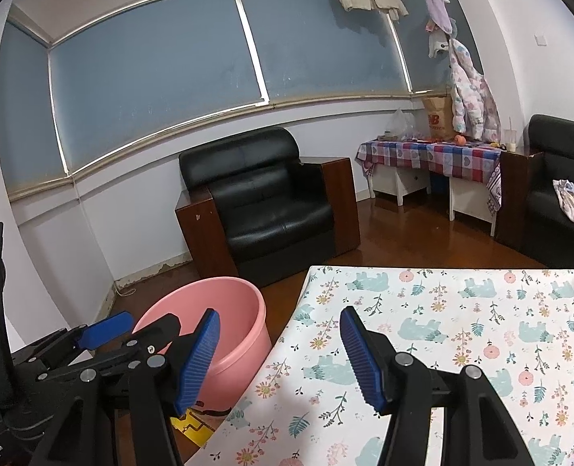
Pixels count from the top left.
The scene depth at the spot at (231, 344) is 45.1 centimeters.
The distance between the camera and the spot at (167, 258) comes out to 179.0 centimeters.
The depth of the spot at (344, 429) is 17.8 centimeters.
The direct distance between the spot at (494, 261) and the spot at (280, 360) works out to 132.6 centimeters.
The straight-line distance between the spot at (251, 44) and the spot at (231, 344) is 197.0 centimeters.
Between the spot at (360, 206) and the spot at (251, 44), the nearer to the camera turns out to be the spot at (251, 44).
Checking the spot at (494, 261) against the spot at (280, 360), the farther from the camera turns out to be the spot at (494, 261).
